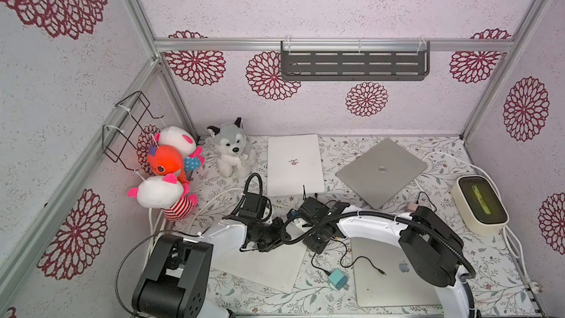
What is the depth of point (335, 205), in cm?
71.6
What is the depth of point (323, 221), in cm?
69.0
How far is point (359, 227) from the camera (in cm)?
62.6
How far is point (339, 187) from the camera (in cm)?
107.3
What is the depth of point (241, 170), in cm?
107.7
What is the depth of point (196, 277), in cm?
45.5
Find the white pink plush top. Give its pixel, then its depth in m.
(177, 137), 0.952 m
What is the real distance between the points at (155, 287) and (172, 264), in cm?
5.1
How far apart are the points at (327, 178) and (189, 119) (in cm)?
62.3
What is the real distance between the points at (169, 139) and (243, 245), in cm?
50.9
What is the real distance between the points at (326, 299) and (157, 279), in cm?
50.6
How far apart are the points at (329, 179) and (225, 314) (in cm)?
58.6
